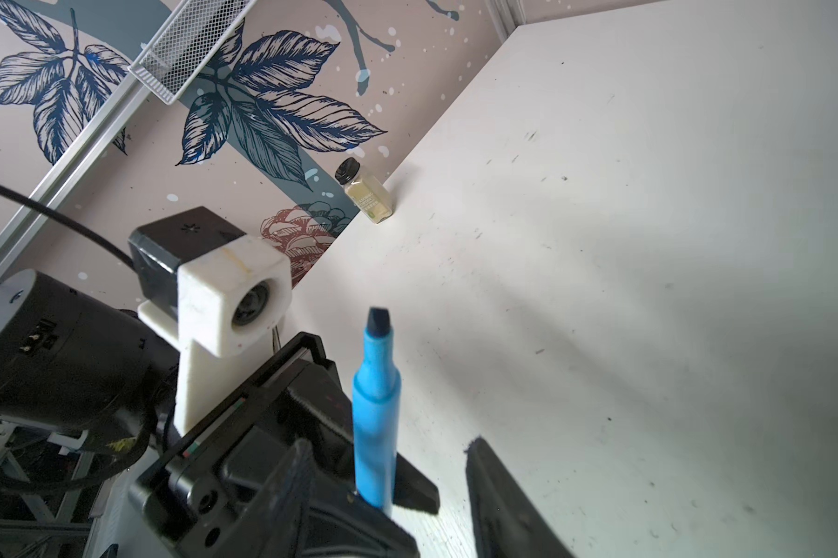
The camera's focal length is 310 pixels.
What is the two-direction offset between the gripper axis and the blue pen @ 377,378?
left by 0.2 centimetres, then up by 2.5 centimetres
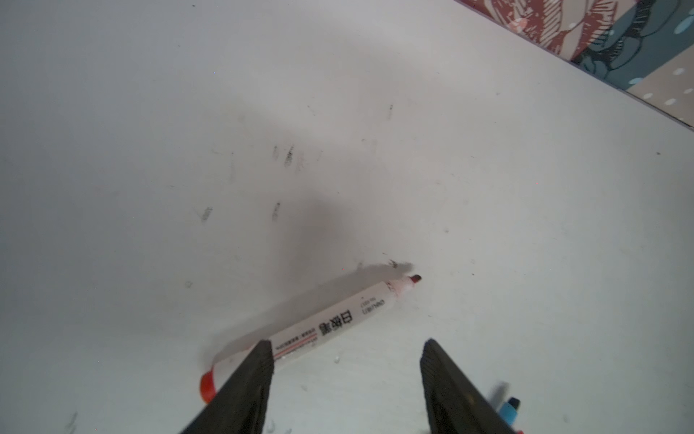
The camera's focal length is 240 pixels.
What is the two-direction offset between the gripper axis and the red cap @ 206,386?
left by 6.7 centimetres, then down by 3.6 centimetres
